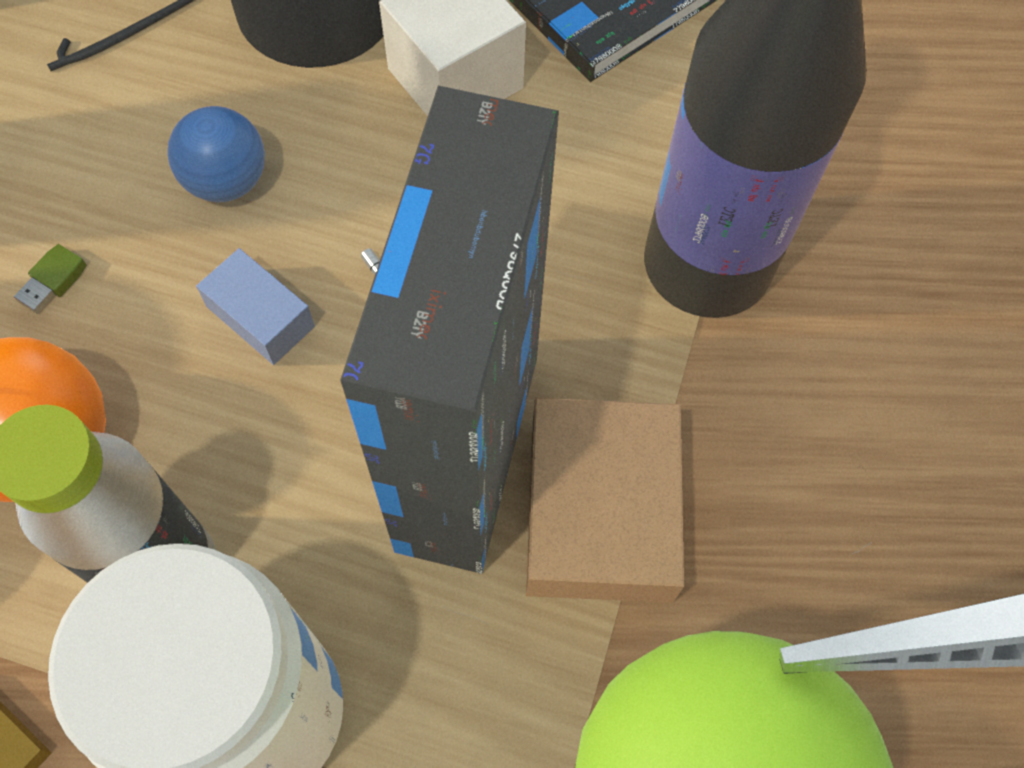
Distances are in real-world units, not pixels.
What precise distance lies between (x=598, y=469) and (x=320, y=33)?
0.834 feet

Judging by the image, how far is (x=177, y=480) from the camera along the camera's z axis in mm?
466

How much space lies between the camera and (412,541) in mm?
430

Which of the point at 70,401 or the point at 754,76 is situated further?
the point at 70,401

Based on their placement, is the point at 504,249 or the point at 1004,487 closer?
the point at 504,249

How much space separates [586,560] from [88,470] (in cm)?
18.6

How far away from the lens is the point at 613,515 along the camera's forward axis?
43.2 cm

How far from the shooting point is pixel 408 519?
0.402 metres

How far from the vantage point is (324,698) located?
379mm

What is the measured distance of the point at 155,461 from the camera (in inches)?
18.48

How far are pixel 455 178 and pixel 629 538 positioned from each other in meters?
0.174

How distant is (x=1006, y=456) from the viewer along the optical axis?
1.569 feet

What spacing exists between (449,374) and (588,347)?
208mm

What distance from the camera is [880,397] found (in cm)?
48.8

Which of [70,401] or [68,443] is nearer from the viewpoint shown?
[68,443]

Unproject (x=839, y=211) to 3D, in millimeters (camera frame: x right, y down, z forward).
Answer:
(155, -82, 526)

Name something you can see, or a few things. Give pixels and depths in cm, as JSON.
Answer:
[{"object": "ball", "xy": [216, 154], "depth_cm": 48.5}, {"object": "block", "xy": [454, 46], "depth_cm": 49.9}]

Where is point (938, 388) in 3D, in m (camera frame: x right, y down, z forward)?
(0.188, 0.002, 0.490)
